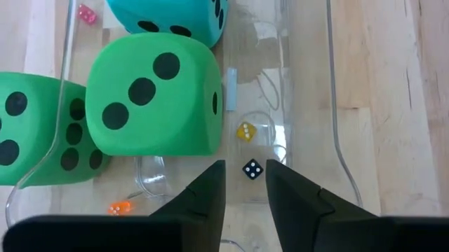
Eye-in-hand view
Does nudging the tiny yellow die seen at (247, 130) on its left side, as the camera sees it, move it closer or farther, relative to the green die seen at (155, 97)? Farther.
If a portrait-mode effect kept the foreground crisp and blurred the background, which of the green die seen at (155, 97) or the tiny yellow die seen at (247, 130) would end up sharper? The green die.
If the camera image is displayed rotated a half-turn, which side, right or left, would the tiny yellow die seen at (247, 130) be on relative to the green die seen at (155, 97)? Left.
A caption banner slides in from one edge of the photo. From which edge, bottom or top, must it come to cover the tiny red die seen at (86, 14) before the green die seen at (155, 97)? Top.
Suppose a radar at the camera lens pinged once. Would the echo off the green die seen at (155, 97) arrive before the echo off the tiny red die seen at (86, 14)? Yes.
Would you agree or disagree with calling it a mistake to say the tiny red die seen at (86, 14) is right of the gripper from the camera's view? Agree.
